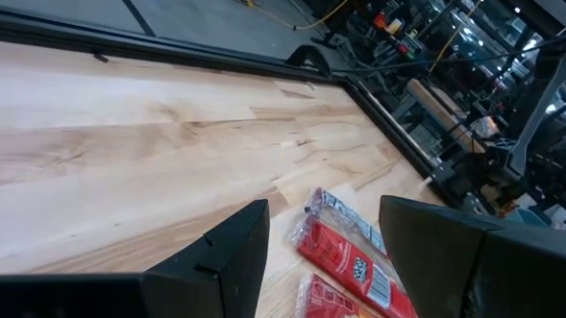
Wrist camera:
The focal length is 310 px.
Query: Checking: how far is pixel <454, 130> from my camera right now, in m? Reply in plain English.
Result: Pixel <454, 130> appears at a camera distance of 1.72m.
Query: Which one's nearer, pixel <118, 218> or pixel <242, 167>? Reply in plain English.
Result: Comparing how far pixel <118, 218> and pixel <242, 167> are from the camera, the nearer is pixel <118, 218>.
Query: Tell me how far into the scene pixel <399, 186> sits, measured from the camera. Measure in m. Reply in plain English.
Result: From where the picture was taken, pixel <399, 186> is about 0.59m away.
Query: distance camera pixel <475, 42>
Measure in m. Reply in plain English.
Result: The scene depth at pixel <475, 42> is 3.20m.
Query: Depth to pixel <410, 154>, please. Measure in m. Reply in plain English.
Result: The distance from the camera to pixel <410, 154> is 0.74m.
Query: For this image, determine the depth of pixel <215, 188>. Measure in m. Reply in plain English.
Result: The distance between the camera and pixel <215, 188> comes out to 0.30m.
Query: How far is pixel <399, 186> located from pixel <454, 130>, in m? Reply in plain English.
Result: Measured in 3D, the distance from pixel <399, 186> to pixel <454, 130> is 1.38m.
